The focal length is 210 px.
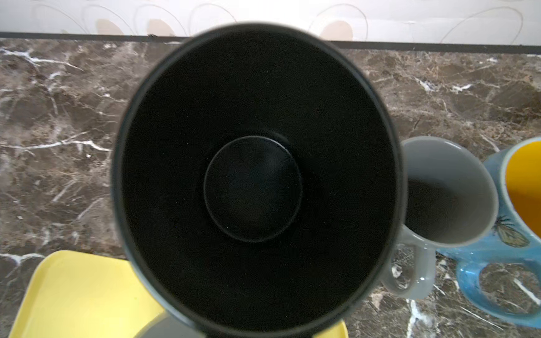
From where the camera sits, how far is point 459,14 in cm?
33.8

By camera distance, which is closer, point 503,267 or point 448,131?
point 503,267

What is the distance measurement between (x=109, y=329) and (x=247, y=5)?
1.562 feet

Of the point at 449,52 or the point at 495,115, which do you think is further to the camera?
the point at 449,52

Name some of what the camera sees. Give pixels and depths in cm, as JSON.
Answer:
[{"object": "upright grey mug", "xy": [448, 188], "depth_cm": 19.2}]

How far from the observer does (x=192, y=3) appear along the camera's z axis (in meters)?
0.360

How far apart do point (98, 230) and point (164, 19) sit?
0.363m

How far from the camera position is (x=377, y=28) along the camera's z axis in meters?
0.368

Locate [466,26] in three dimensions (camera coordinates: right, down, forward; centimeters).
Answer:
(30.5, -21.0, 35.1)

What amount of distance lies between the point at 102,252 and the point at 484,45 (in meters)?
0.650

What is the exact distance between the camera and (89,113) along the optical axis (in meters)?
0.335

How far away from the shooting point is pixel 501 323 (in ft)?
0.751

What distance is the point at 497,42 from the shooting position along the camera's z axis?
368 mm

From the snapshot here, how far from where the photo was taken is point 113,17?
392 millimetres

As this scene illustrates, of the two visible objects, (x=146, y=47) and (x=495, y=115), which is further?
(x=146, y=47)

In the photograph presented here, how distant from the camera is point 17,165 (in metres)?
0.309

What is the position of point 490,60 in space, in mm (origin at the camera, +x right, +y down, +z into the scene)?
(327, -152, 336)
